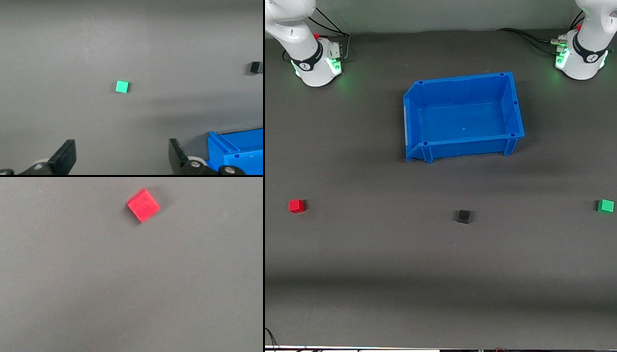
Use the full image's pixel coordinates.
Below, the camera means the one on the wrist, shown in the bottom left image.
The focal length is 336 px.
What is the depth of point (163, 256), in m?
0.557
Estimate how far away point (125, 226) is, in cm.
54.5
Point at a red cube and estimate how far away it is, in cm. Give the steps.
Pixel: (142, 204)
Edge pixels: (135, 195), (151, 215)
Size in the image = √((151 - 135)² + (215 - 195)²) = 26 px
Physical size ≈ 4.0 cm
Distance from the camera = focal length × physical size / size in the image = 336 × 4.0 / 26 = 51.7 cm
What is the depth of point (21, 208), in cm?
54.0
